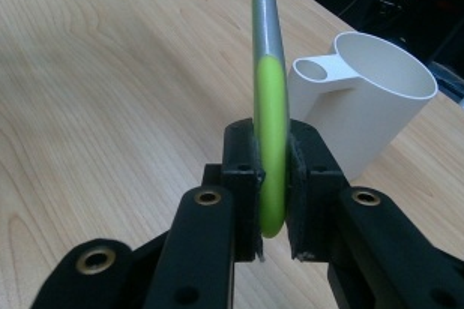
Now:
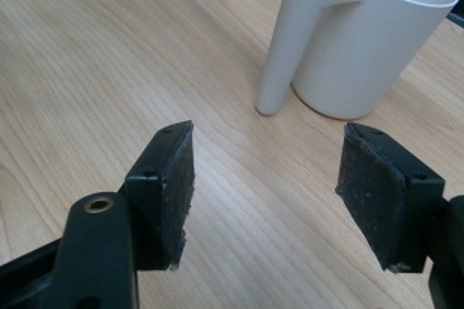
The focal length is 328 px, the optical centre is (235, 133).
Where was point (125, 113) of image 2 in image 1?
[133, 167]
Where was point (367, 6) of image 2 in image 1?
[358, 92]
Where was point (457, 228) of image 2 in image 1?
on the gripper
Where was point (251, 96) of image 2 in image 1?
hidden
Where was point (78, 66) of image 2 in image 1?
[92, 118]
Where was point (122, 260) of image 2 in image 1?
on the gripper
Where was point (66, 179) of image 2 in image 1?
[76, 231]
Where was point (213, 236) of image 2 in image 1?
hidden
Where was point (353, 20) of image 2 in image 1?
[346, 102]
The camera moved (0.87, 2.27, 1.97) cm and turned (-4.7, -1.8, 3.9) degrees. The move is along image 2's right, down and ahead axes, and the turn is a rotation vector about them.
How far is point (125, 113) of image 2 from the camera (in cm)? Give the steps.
In image 1: (133, 167)
Lens distortion: small
With the camera's turn undone = (133, 167) rotated by (4.7, 1.8, -3.9) degrees = (146, 146)
Disparity in y = 146 - 113 = 33 px
Pixels from centre = 146 - 133 = 13 px
Depth = (focal length * move down - pixels from centre * move ahead) / disparity = (328 * 2.27 - 13 * 1.97) / 33 = (744.56 - 25.61) / 33 = 718.95 / 33 = 21.8 cm
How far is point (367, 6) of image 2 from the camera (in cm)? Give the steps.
In image 1: (358, 92)
Lens distortion: small
With the camera's turn undone = (358, 92) rotated by (4.7, 1.8, -3.9) degrees = (368, 55)
Disparity in y = 55 - 6 = 49 px
Pixels from centre = 55 - 133 = -78 px
Depth = (focal length * move down - pixels from centre * move ahead) / disparity = (328 * 2.27 - (-78) * 1.97) / 49 = (744.56 - (-153.66)) / 49 = 898.22 / 49 = 18.3 cm
